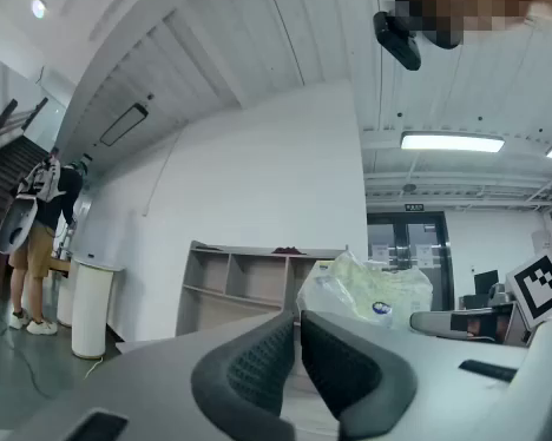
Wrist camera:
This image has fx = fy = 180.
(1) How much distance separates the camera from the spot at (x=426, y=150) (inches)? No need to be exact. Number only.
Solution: 66
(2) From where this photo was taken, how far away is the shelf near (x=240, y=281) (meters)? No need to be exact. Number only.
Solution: 0.97
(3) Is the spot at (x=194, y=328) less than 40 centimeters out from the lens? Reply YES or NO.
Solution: NO
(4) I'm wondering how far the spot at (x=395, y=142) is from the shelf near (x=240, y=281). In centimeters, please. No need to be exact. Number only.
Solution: 213
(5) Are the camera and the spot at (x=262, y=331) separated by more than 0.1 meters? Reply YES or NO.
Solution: NO
